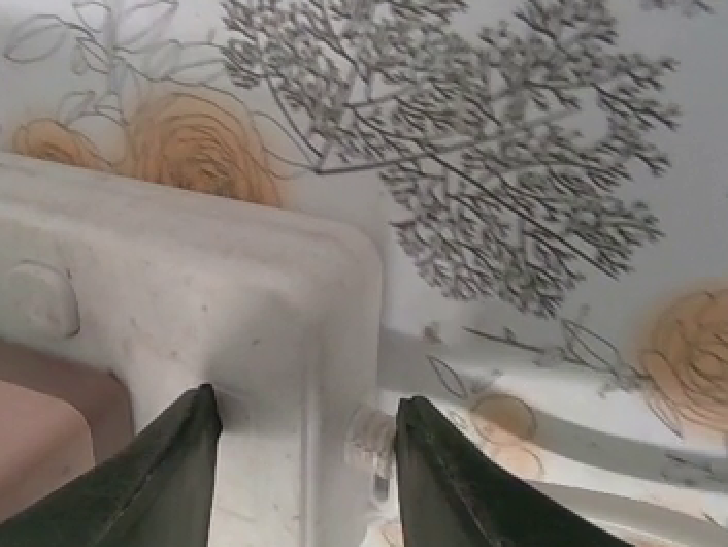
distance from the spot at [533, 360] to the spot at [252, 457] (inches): 2.2
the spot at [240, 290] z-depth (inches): 5.4
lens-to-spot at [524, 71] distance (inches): 5.2
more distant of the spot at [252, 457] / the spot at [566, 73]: spot at [252, 457]
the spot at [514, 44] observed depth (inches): 5.2
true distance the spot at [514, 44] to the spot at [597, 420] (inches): 2.7
